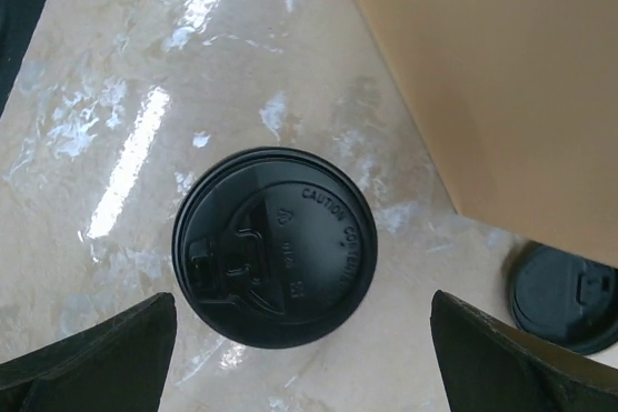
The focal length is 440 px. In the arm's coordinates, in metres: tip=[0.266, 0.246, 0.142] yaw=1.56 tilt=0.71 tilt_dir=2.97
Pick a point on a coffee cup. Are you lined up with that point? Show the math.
Coffee cup: pixel (272, 248)
Where the gripper would land, going straight down: (291, 276)
Offset right in the picture ~ -0.007 m
Offset up in the picture ~ 0.012 m
Picture right, in the arm's axes = (cos(yaw), sin(yaw)) = (cos(1.56), sin(1.56)) = (0.011, 1.000)
Picture up, in the arm's axes = (-sin(yaw), cos(yaw)) = (-1.000, 0.011)
Move = offset right * picture right + offset up * picture up = -0.007 * (0.011, 1.000) + 0.012 * (-1.000, 0.011) = (-0.012, -0.007) m
New position = tip + move = (0.266, 0.246) + (-0.012, -0.007) = (0.254, 0.239) m
Distance to move = sqrt((-0.012)**2 + (-0.007)**2) = 0.014 m
Lined up (within 0.02 m)? 0.014 < 0.02, so yes
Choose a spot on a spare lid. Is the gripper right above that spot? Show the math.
Spare lid: pixel (576, 299)
Where the gripper would land, going straight down: (291, 276)
Offset right in the picture ~ 0.210 m
Offset up in the picture ~ -0.045 m
Picture right, in the arm's axes = (cos(yaw), sin(yaw)) = (cos(1.56), sin(1.56)) = (0.011, 1.000)
Picture up, in the arm's axes = (-sin(yaw), cos(yaw)) = (-1.000, 0.011)
Move = offset right * picture right + offset up * picture up = 0.210 * (0.011, 1.000) + (-0.045) * (-1.000, 0.011) = (0.047, 0.210) m
New position = tip + move = (0.266, 0.246) + (0.047, 0.210) = (0.313, 0.456) m
Distance to move = sqrt(0.047**2 + 0.210**2) = 0.215 m
Lined up (within 0.02 m)? 0.215 >= 0.02, so no
